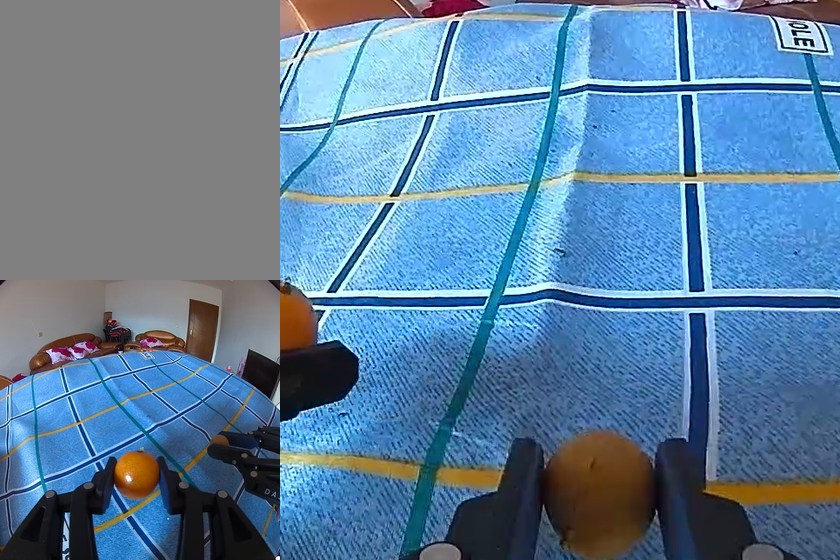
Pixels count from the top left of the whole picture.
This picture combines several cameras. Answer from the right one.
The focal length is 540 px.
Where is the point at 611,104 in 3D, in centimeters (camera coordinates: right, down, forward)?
(2.8, -10.1, 29.4)

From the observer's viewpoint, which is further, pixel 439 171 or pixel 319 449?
pixel 439 171

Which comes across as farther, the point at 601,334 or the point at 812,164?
the point at 812,164

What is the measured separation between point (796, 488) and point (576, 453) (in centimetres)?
7.0

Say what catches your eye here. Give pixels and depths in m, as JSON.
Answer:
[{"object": "blue checked cloth", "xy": [763, 240], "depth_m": 0.211}]

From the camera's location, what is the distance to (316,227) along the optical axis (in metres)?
0.266

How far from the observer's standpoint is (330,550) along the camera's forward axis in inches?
5.14

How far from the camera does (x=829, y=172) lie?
23.4 centimetres

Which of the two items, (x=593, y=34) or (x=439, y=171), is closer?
(x=439, y=171)

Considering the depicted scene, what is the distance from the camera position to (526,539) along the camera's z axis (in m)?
0.089

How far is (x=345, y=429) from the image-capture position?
0.540 feet

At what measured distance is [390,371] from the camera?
183 mm

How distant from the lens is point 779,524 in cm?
12.4

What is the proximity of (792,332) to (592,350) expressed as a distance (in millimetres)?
71

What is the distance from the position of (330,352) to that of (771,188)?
198 millimetres

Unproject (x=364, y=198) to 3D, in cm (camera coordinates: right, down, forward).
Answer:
(-10.9, -4.7, 28.2)

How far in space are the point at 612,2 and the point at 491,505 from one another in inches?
88.82

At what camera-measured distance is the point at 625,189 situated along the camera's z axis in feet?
0.814
